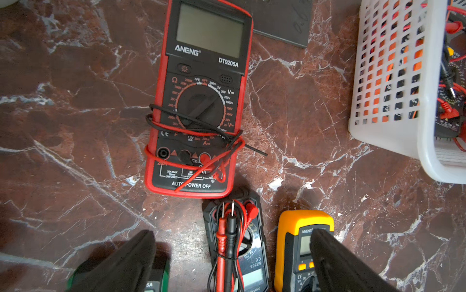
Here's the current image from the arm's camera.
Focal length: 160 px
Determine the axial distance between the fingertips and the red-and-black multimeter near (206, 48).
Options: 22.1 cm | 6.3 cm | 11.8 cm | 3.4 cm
11.8 cm
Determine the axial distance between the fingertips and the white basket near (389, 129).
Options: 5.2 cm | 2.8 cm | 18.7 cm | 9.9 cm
9.9 cm
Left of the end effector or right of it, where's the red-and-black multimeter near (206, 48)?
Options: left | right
left
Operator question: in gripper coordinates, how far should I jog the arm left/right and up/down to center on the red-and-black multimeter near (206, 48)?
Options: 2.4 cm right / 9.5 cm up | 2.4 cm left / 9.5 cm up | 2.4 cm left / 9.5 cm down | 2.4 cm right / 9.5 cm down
2.4 cm left / 9.5 cm up
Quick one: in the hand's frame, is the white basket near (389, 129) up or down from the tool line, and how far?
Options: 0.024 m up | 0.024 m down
0.024 m up
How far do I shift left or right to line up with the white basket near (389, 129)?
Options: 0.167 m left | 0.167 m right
0.167 m right
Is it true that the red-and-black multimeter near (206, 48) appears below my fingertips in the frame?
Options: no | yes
no
